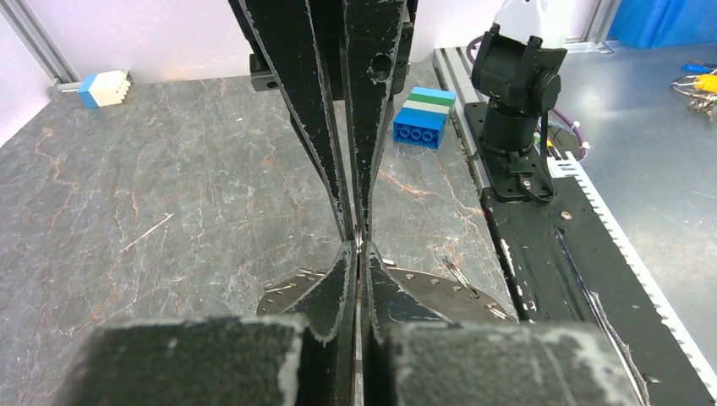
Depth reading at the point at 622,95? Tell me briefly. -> It's 0.553 metres away.
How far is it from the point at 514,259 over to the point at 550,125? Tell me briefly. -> They're about 0.246 metres apart.
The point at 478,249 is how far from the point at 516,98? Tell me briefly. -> I get 0.161 metres.
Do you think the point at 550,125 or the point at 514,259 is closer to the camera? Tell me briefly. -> The point at 514,259.
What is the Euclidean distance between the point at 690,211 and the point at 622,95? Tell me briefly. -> approx 0.241 metres
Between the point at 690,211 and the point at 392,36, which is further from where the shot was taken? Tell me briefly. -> The point at 690,211 is deeper.
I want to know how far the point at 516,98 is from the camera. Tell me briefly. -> Looks like 0.378 metres.
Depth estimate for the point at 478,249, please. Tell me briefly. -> That's 0.380 metres.
